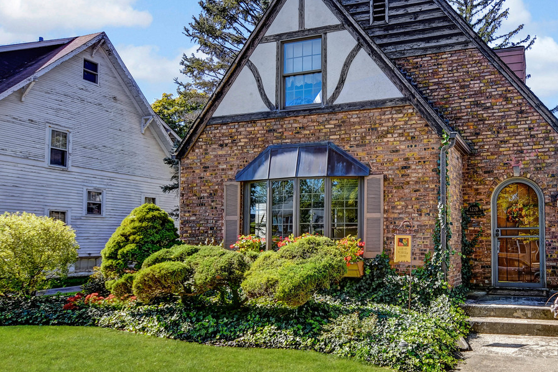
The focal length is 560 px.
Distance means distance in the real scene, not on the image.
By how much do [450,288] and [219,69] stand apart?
1984 cm

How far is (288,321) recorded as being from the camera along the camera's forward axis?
30.4 ft

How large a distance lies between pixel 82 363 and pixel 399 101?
7264 mm

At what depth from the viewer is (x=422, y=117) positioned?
36.6 ft

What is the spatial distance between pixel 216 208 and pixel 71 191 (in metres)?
9.93

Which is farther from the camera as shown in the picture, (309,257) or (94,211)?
(94,211)

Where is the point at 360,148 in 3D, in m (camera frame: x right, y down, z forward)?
(1.74, -0.80, 11.76)

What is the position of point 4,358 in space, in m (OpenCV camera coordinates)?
(-3.64, 2.28, 8.43)

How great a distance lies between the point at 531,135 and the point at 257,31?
6797 millimetres

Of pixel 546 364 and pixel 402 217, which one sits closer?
pixel 546 364

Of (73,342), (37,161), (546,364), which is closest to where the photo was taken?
(546,364)

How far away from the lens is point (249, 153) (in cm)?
1317

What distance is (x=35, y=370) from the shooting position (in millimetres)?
7873

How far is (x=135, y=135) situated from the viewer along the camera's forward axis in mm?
24310

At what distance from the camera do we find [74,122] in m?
21.7

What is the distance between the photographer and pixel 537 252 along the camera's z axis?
12309 mm

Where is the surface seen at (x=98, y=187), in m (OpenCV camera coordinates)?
(-6.69, -0.02, 22.49)

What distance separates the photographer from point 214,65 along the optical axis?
2831 cm

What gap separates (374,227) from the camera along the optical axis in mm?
11382

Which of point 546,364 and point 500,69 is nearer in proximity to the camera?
point 546,364

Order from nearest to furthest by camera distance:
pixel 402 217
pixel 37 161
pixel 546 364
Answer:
pixel 546 364 → pixel 402 217 → pixel 37 161

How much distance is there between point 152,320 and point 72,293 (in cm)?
448

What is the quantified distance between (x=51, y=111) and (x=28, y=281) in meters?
10.7
